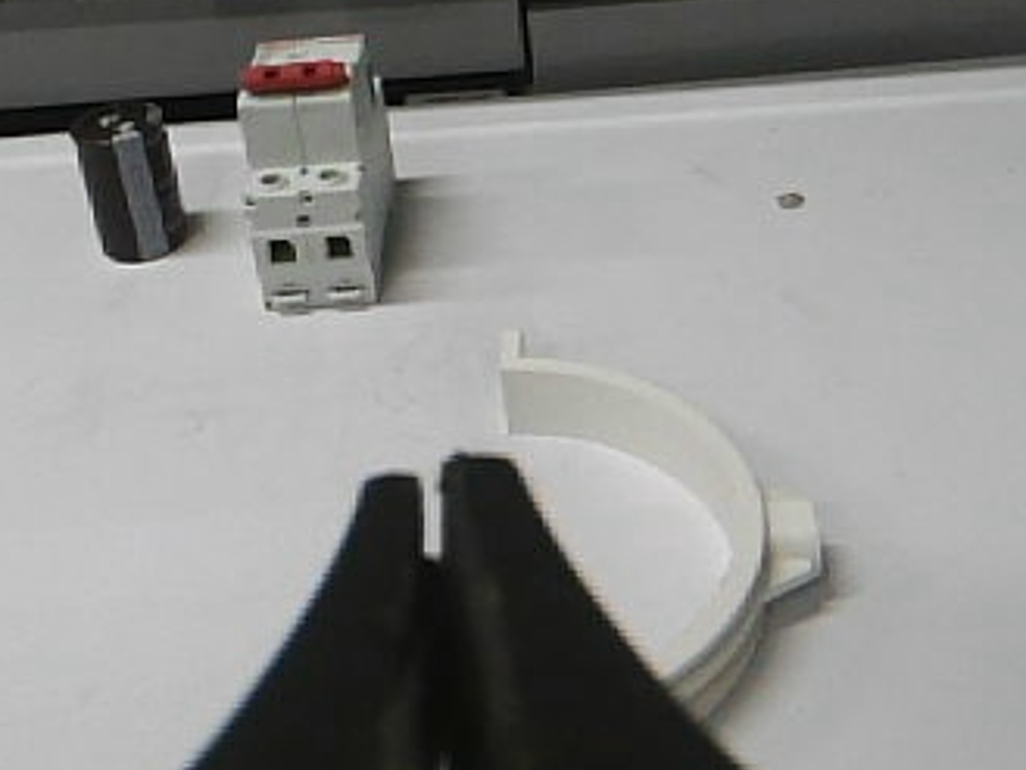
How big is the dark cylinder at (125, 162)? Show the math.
Actual size ~ 5.0 cm
Opposite edges: (112, 108), (149, 257)
Size in pixels = sqrt((149 - 112)**2 + (257 - 108)**2) = 154 px
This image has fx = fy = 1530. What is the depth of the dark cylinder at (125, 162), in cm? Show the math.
Distance = focal length * actual size / size in pixels = 1530 * 5.0 / 154 = 49.7 cm
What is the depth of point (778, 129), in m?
0.53
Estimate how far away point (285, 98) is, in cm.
45.1
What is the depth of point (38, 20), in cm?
58.5
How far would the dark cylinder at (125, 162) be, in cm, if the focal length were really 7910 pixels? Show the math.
Distance = focal length * actual size / size in pixels = 7910 * 5.0 / 154 = 256.8 cm
